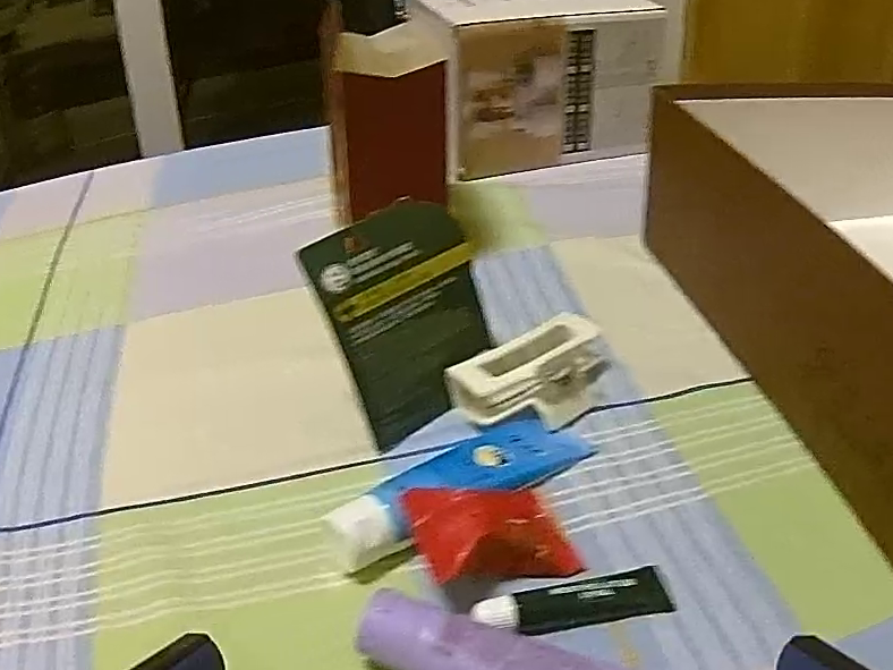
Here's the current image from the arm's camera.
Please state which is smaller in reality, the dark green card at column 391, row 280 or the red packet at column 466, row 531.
The red packet

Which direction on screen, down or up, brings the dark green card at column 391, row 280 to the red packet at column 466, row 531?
Down

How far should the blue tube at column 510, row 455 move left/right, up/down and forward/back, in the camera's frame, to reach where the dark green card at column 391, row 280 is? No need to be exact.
Left: 58 mm, then up: 85 mm, then forward: 4 mm

